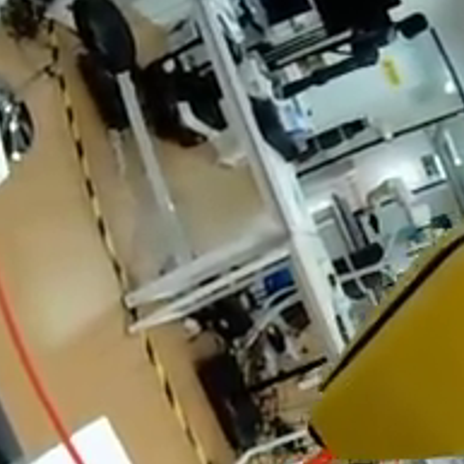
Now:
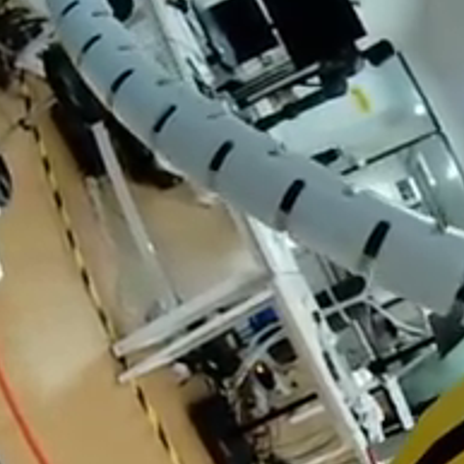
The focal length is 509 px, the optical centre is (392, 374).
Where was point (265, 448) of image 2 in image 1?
[271, 410]
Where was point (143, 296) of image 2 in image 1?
[158, 250]
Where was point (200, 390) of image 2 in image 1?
[209, 348]
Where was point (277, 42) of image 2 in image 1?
[310, 6]
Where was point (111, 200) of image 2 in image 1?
[133, 153]
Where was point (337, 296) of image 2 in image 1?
[355, 264]
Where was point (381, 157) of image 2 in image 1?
[407, 131]
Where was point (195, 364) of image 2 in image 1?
[207, 321]
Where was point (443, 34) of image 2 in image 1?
out of view
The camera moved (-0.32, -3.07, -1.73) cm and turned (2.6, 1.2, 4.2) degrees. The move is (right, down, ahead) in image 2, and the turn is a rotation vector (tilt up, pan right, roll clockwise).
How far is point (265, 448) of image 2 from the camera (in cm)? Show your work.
In image 1: (271, 410)
Lens distortion: small
Corrected for the turn = (271, 410) rotated by (-2.6, -1.2, -4.2) degrees = (263, 443)
Disparity in y = 443 - 448 = -5 px, too small to triangulate
Estimated depth ≈ 281.9 cm
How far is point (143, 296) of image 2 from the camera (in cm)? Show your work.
In image 1: (158, 250)
Lens distortion: too large to triangulate
Estimated depth ≈ 214.6 cm
